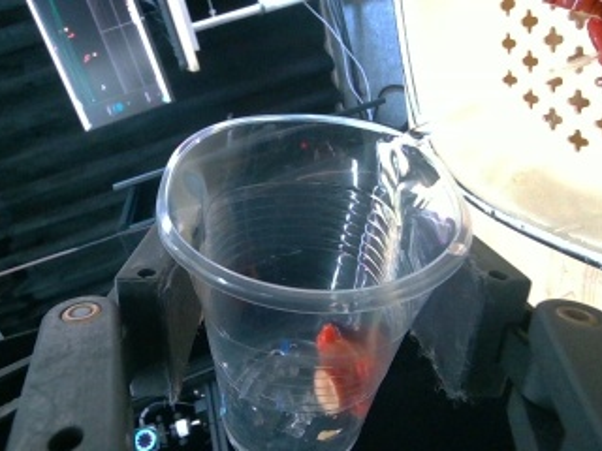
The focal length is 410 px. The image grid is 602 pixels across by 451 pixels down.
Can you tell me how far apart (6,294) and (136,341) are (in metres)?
2.439

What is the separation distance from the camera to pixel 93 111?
59.00 inches

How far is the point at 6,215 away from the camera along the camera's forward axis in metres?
1.866

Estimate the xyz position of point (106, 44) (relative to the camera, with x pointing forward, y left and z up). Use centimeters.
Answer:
(143.8, 71.7, 66.9)

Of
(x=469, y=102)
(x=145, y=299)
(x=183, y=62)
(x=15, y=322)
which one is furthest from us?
(x=15, y=322)

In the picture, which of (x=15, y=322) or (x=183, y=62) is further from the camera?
(x=15, y=322)

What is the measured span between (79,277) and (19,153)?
26.73 inches

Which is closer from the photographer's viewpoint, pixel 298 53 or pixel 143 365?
pixel 143 365

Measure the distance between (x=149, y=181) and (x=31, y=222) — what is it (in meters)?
0.933

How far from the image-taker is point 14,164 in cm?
179.3

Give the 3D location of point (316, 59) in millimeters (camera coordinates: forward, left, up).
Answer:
(1990, -73, 807)

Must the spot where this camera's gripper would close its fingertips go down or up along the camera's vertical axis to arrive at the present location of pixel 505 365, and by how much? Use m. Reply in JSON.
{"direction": "down", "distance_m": 0.019}

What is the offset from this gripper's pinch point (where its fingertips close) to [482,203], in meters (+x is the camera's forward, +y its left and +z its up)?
(0.035, -0.064, 0.015)

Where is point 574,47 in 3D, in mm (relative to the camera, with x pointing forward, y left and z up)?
(127, -80, 53)

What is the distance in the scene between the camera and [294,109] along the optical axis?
6.699ft

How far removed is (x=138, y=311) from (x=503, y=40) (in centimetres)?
15.1

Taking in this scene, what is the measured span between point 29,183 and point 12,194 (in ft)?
0.336

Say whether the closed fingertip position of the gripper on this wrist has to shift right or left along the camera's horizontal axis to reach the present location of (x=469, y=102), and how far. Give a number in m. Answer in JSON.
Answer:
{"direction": "right", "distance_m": 0.065}

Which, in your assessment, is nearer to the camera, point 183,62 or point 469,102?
point 469,102

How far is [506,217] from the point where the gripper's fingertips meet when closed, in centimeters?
7.4

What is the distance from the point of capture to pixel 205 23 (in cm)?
150.8

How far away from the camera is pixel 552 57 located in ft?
0.444

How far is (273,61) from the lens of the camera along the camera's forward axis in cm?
193.4

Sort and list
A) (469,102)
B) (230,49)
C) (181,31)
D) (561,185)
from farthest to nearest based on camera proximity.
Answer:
1. (230,49)
2. (181,31)
3. (469,102)
4. (561,185)

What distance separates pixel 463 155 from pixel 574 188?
1.47 inches

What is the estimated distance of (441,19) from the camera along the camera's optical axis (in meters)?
0.156

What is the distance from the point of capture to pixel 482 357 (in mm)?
83
